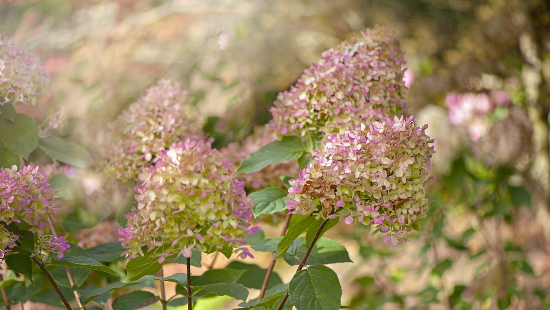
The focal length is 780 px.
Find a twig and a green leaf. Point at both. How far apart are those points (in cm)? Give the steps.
Twig: pixel (304, 259), depth ≈ 83.0 cm
Green leaf: pixel (84, 264), depth ≈ 80.9 cm
Difference in the image plane ≈ 22.9 cm
Depth difference = 83.0 − 80.9 = 2.1 cm
Straight-line distance = √(difference in the image plane² + depth difference²) = √(22.9² + 2.1²) = 23.0 cm
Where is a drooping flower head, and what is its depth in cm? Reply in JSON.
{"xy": [369, 177], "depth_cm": 78.1}
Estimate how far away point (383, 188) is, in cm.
79.4
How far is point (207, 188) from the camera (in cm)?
75.7
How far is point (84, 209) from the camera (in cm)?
107.2
